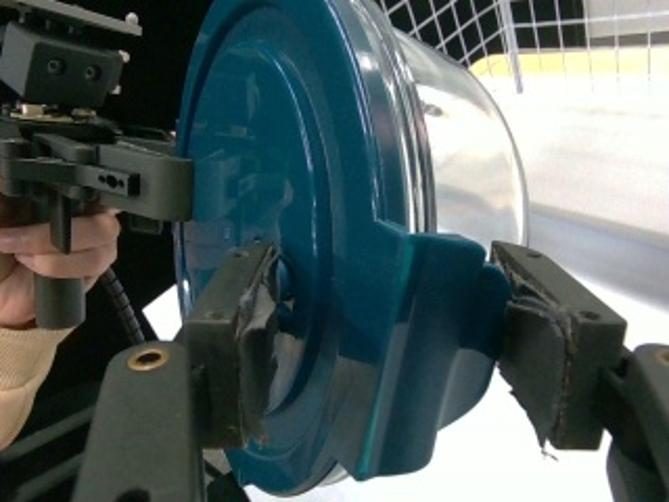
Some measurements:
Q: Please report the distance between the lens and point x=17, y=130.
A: Depth: 205 mm.
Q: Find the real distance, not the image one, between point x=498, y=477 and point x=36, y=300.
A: They're about 278 mm apart.
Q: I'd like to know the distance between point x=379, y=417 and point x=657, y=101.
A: 425 mm
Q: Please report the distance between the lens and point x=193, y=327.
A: 67 mm or so.
